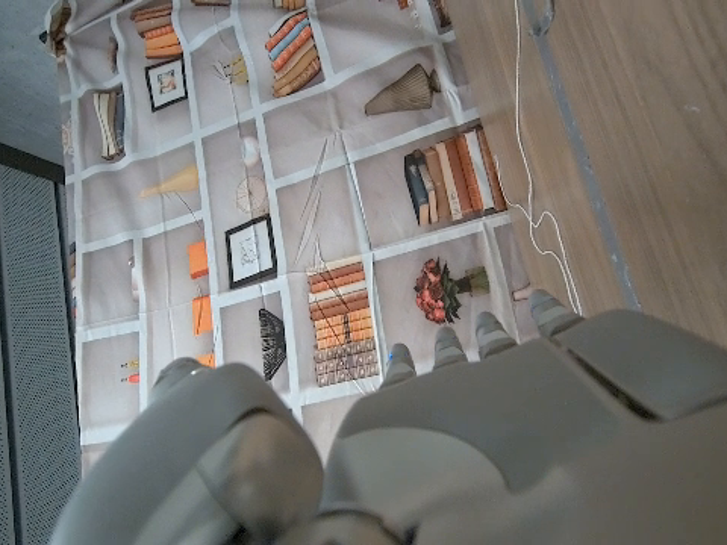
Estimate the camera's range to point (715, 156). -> Around 13.0 centimetres.
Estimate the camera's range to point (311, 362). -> Around 56.1 centimetres.
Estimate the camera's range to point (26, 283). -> Around 129.5 centimetres.
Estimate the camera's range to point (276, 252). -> Around 61.5 centimetres.
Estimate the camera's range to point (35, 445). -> Around 116.5 centimetres.
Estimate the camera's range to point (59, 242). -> Around 144.5 centimetres.
